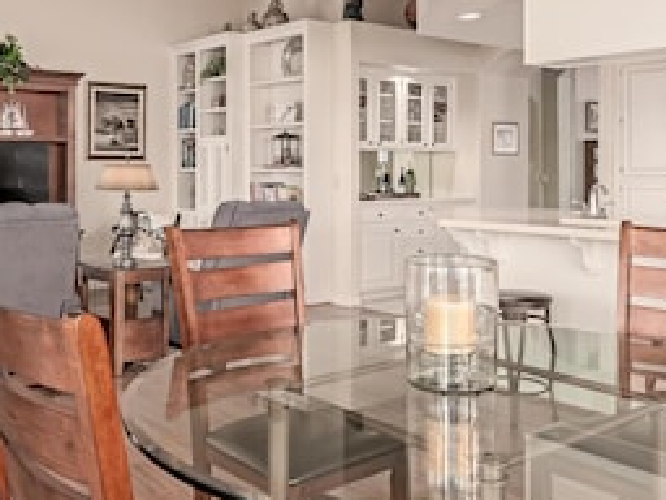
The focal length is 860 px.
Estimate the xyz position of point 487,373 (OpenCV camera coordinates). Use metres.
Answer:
(0.33, 0.26, 1.90)

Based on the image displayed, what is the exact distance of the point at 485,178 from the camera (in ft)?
25.7

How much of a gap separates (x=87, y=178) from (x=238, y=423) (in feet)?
20.3

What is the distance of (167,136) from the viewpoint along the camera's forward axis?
801 cm

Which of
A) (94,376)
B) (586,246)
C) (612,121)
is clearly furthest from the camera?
(612,121)

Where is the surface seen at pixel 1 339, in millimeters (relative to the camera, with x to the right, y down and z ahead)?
(-455, 121, 1172)

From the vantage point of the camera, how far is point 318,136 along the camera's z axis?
691 centimetres

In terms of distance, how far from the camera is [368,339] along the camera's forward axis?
8.09 feet

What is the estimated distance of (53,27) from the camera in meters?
7.19

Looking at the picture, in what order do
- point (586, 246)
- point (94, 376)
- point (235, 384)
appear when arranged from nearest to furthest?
point (94, 376) → point (235, 384) → point (586, 246)

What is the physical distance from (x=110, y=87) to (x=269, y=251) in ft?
18.3

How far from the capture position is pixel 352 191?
23.0 ft

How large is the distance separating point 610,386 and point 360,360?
59 centimetres

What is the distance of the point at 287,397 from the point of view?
187cm

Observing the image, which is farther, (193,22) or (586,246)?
(193,22)

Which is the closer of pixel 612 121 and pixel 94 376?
pixel 94 376

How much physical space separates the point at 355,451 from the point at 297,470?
12cm

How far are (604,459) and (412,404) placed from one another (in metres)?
0.39

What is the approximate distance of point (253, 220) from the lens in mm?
5047

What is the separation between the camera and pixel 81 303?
5226 mm

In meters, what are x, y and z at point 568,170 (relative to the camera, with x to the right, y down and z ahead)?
(2.38, -0.83, 8.81)

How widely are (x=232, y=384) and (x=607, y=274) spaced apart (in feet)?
8.26

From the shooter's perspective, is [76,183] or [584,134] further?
[584,134]
